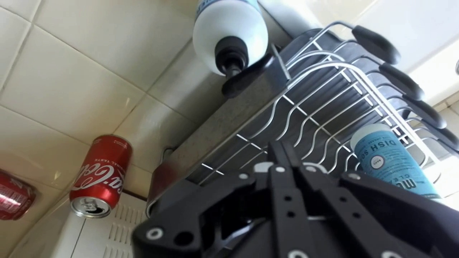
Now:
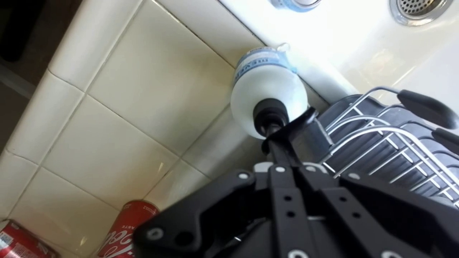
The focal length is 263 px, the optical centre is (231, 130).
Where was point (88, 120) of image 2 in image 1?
[41, 54]
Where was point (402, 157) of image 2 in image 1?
[353, 89]
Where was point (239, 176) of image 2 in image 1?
on the gripper
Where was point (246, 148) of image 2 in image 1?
[212, 82]
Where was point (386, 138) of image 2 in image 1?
[341, 72]
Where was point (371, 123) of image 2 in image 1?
[328, 58]
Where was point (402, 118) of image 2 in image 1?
[357, 52]
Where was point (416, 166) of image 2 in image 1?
[365, 97]
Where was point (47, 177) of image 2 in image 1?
[7, 115]
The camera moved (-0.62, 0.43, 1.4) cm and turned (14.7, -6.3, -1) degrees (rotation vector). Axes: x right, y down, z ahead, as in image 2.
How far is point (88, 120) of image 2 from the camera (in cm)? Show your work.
In image 1: (41, 54)
Lens distortion: small
Corrected for the turn = (41, 54) rotated by (-14.7, 6.3, 1) degrees = (89, 123)
Shift in y = 123 - 120 = 3 px, too small to triangulate
Depth by eye ≈ 36.3 cm
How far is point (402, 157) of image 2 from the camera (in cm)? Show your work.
In image 1: (353, 89)
Lens distortion: small
Corrected for the turn = (353, 89) rotated by (-14.7, 6.3, 1) degrees = (390, 159)
Shift in x = 390 - 402 = -12 px
Pixels from centre = 390 - 231 = 159 px
Depth = (focal length × move right - pixels from centre × move ahead) / shift = (263 × (-0.62) - 159 × 1.4) / (-12) = (-163.06 - 222.6) / (-12) = -385.66 / (-12) = 32.1 cm
